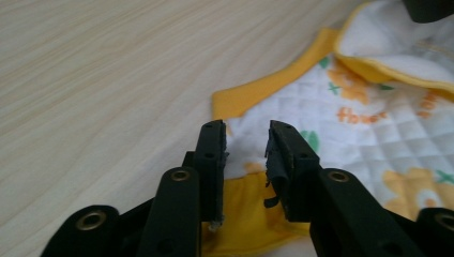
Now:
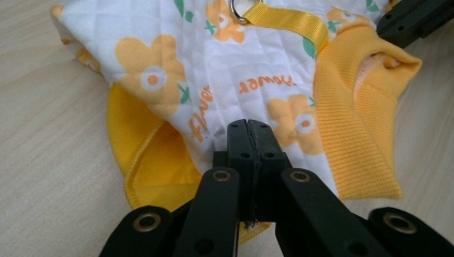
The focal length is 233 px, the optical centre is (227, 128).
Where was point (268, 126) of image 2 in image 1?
moved
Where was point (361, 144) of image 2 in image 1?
out of view
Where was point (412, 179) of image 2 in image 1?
out of view
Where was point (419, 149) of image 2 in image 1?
out of view
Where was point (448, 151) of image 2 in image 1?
out of view
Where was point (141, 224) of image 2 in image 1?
on the gripper
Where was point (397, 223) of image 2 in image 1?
on the gripper
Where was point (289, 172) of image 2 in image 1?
on the gripper
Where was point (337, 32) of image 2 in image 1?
out of view
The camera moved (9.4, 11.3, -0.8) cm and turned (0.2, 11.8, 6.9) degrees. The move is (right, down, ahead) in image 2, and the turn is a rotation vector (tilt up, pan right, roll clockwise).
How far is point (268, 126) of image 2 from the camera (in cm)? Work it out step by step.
In image 1: it moved, so can't triangulate
Depth by eye: about 9.2 cm
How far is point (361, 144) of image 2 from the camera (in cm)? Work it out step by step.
In image 1: out of view, so can't triangulate
Depth by eye: about 8.8 cm
